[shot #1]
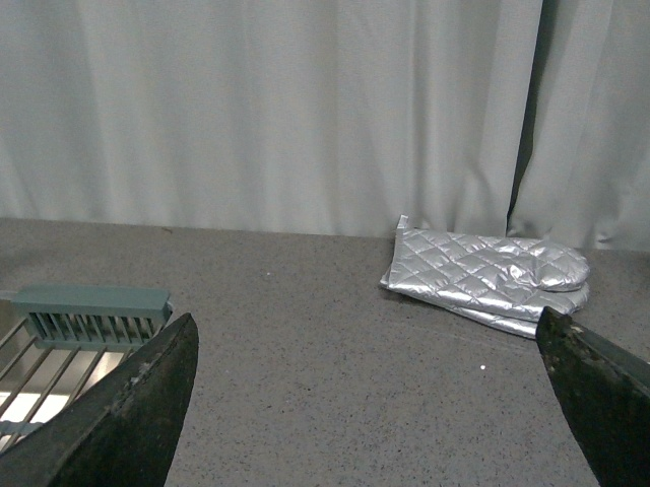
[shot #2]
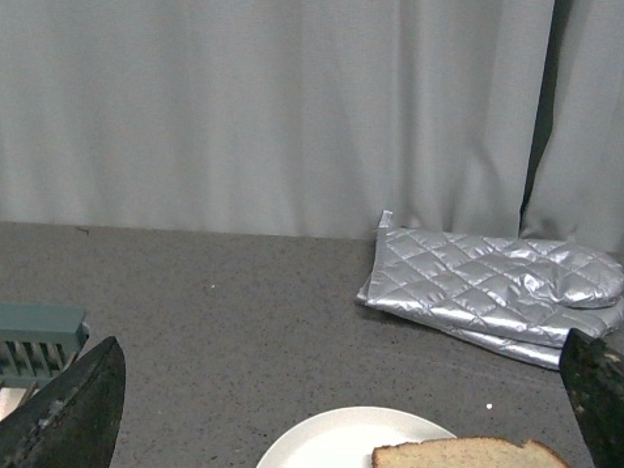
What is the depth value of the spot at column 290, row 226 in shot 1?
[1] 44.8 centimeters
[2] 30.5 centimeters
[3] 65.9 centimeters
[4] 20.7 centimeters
[3]

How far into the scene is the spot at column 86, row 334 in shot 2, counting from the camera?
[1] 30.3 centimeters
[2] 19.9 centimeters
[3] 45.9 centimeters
[3]

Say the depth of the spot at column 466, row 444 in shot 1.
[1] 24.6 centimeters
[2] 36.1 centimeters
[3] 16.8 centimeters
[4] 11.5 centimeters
[2]

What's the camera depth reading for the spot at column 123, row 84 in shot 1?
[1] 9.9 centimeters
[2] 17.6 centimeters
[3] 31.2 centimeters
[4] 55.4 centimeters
[4]

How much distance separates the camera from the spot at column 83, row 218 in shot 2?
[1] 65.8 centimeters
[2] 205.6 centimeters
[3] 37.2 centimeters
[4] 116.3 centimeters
[1]

